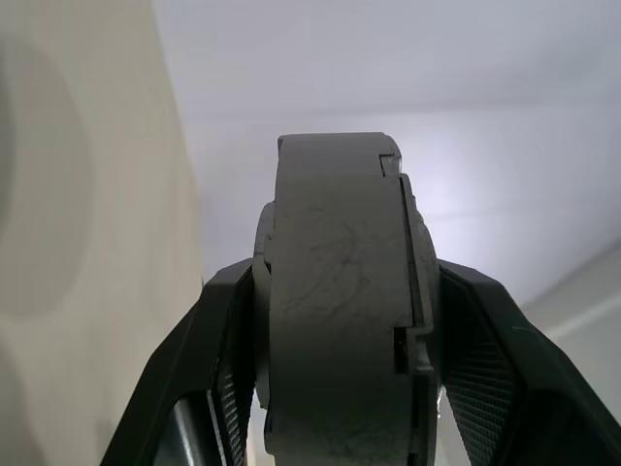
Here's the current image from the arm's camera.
What distance is the surface at <178, 90> from the camera at? Use m. A rough figure will do. Number only.
0.60
How far do you reckon the surface at <309, 188> is from the surface at <464, 306>? Use m. A rough figure will do. Number only.
0.04
How far from the camera would you say the surface at <453, 393> is? Use m. A rough figure will do. Number only.
0.08
